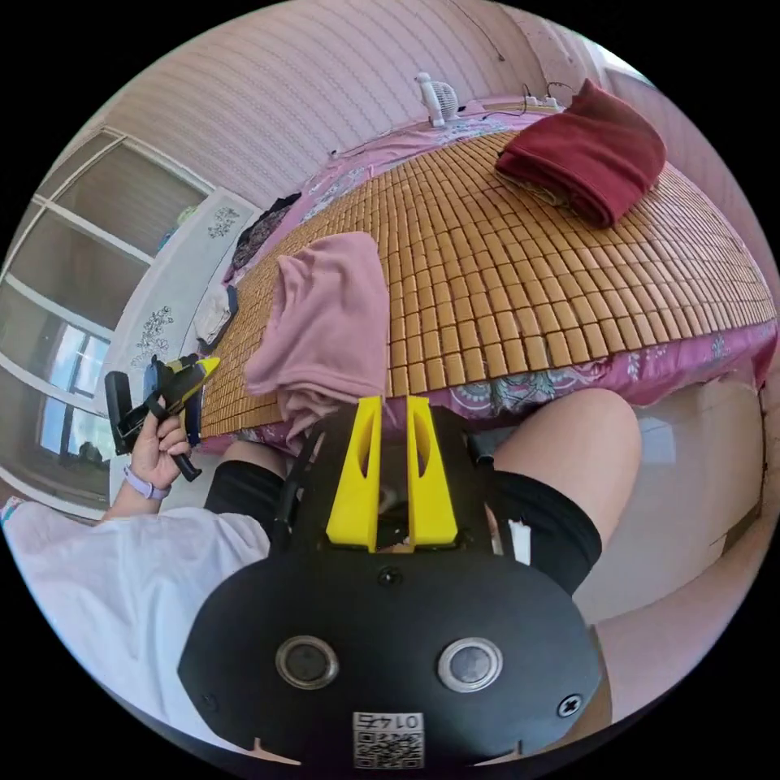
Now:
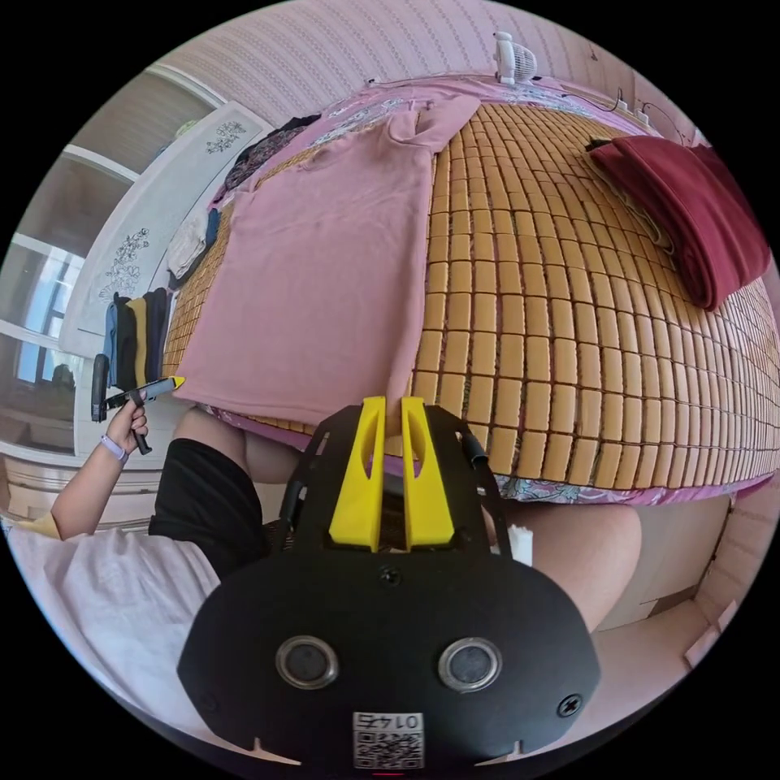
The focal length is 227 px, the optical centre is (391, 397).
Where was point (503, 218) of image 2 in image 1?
[443, 237]
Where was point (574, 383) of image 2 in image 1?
[509, 309]
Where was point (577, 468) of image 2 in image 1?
[533, 357]
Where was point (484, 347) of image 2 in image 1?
[445, 310]
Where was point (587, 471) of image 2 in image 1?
[542, 357]
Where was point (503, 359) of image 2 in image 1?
[458, 313]
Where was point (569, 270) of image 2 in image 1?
[490, 251]
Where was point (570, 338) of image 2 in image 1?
[499, 286]
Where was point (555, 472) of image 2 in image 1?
[517, 365]
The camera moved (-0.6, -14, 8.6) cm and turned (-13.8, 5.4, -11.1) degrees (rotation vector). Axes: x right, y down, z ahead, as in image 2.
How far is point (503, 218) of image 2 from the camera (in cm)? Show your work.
Match in image 1: (443, 237)
Lens distortion: too large to triangulate
Depth by eye ≈ 21.2 cm
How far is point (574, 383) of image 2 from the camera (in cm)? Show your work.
Match in image 1: (509, 309)
Lens distortion: too large to triangulate
Depth by eye ≈ 17.0 cm
